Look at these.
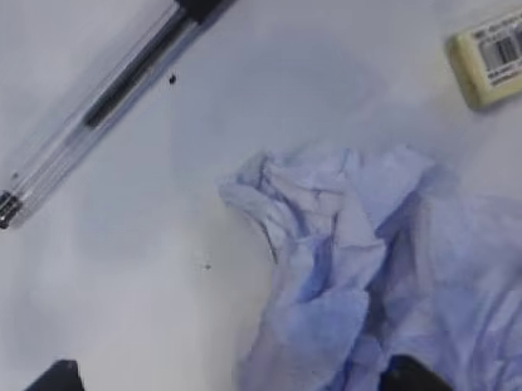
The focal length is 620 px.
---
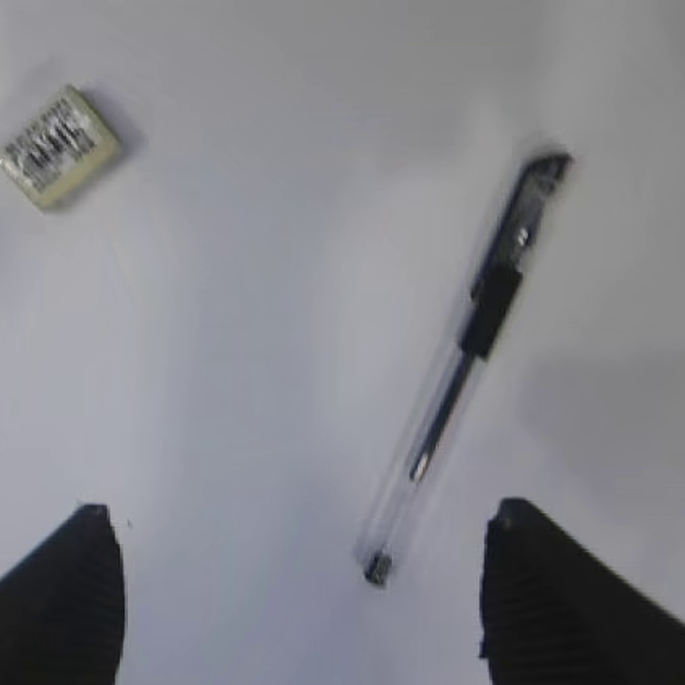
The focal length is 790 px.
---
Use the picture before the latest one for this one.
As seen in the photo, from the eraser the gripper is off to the left.
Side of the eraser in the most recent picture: left.
